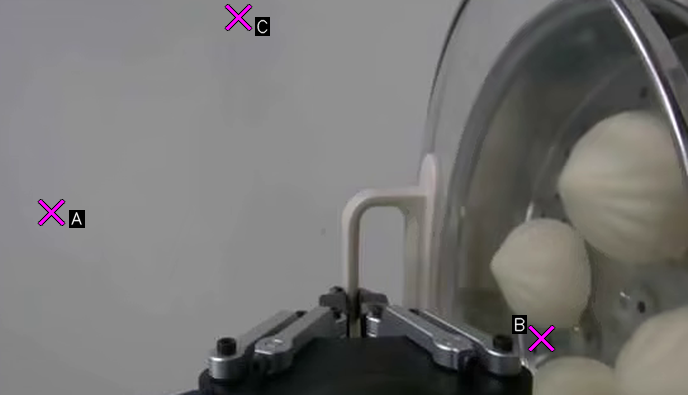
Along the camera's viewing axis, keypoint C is 0.529 m out.
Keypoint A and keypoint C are 0.390 m apart.
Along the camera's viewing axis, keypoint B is 0.317 m out.
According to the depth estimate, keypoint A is 0.586 m from the camera.
